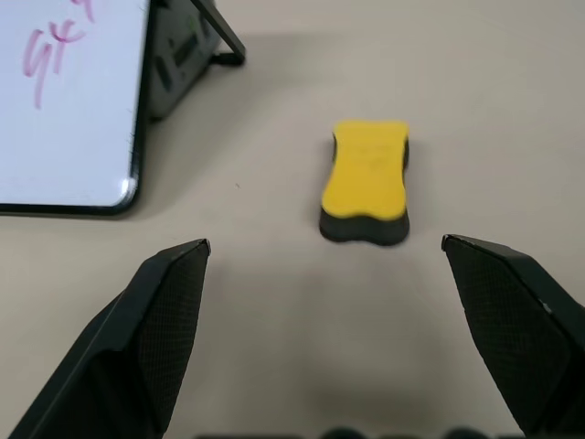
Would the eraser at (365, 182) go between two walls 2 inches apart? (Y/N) Y
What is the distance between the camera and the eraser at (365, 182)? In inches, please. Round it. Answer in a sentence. It's roughly 6 inches from the lens.
